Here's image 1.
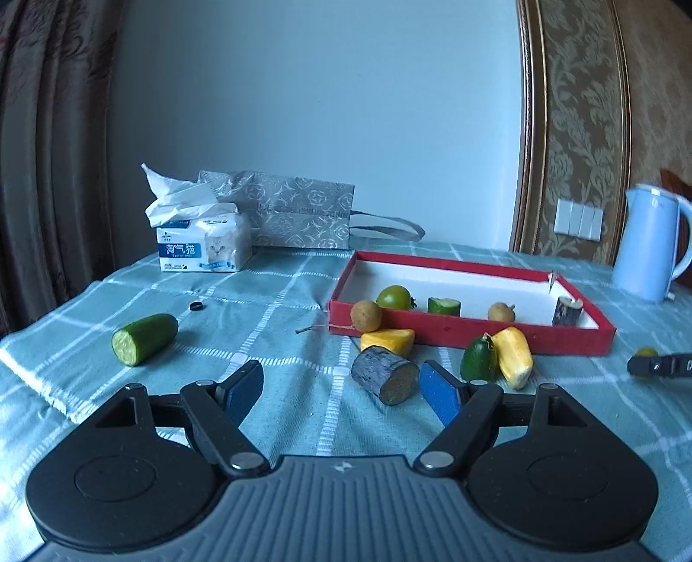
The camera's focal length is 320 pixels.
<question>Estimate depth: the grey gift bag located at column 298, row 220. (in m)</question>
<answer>0.549</answer>
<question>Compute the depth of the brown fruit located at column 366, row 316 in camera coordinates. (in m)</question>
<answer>0.263</answer>
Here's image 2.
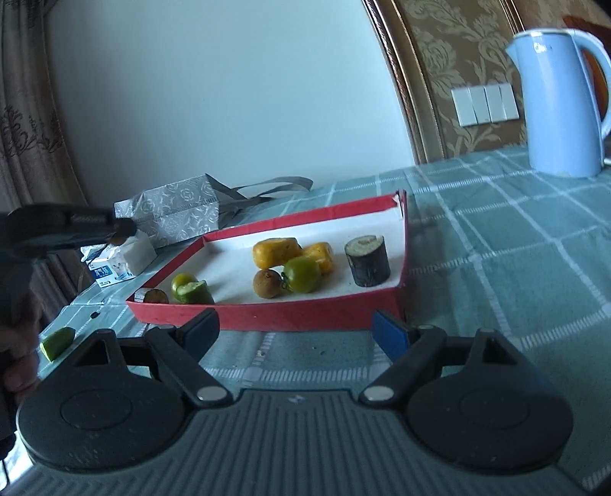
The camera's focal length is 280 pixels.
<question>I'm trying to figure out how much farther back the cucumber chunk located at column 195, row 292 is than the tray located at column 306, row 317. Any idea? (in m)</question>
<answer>0.062</answer>
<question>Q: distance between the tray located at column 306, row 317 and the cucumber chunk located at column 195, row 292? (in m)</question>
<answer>0.122</answer>
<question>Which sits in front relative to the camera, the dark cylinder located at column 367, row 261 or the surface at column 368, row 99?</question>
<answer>dark cylinder located at column 367, row 261</answer>
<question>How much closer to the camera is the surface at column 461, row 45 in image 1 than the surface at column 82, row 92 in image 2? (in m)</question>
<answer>0.155</answer>
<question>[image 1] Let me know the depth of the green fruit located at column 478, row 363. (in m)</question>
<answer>0.230</answer>
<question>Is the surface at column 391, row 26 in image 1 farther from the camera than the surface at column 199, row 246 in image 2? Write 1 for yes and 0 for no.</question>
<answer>1</answer>
